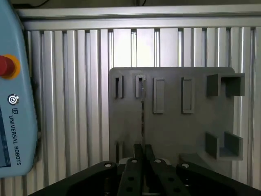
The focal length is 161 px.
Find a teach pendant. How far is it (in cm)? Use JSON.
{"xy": [12, 102], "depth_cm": 24.2}
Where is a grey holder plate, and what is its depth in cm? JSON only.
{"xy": [175, 131], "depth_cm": 26.7}
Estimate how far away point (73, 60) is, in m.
0.28
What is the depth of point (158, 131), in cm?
26.8
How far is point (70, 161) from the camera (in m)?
0.28
